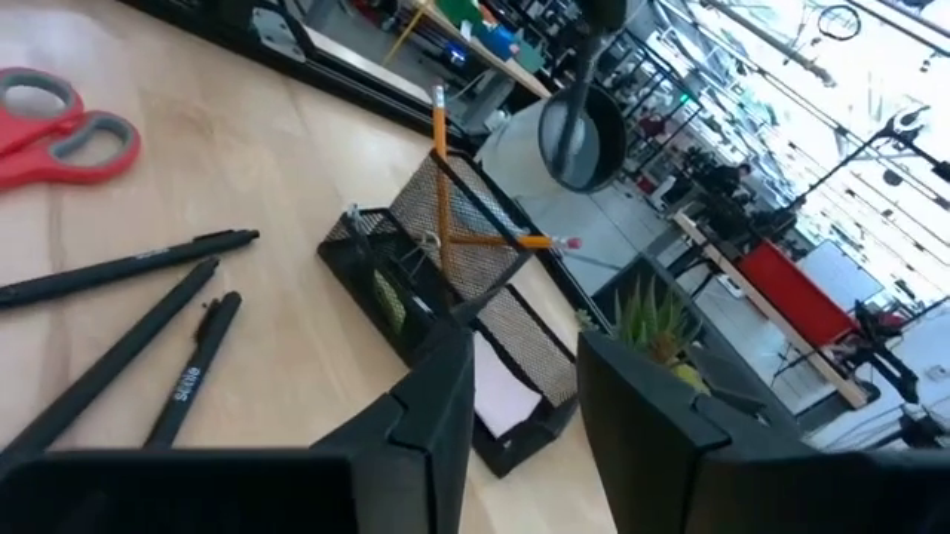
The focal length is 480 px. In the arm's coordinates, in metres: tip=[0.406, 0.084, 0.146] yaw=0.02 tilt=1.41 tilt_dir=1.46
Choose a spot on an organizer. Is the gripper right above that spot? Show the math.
Organizer: at (446, 276)
Spot straight below the gripper: below the picture
Gap right in the picture ≈ 0.047 m
Gap up in the picture ≈ 0.223 m
Picture right, in the arm's axes = (cos(yaw), sin(yaw)) = (cos(0.02), sin(0.02)) = (1.000, 0.020)
Picture up, in the arm's axes = (-sin(yaw), cos(yaw)) = (-0.020, 1.000)
Move = gap right × picture right + gap up × picture up = 0.047 × (1.000, 0.020) + 0.223 × (-0.020, 1.000) = (0.043, 0.224) m
Goal = tip + move = (0.406, 0.084) + (0.043, 0.224) = (0.449, 0.308) m
Length of the move = √(0.043² + 0.224²) = 0.228 m
Lined up (within 0.02 m)? 0.228 ≥ 0.02, so no
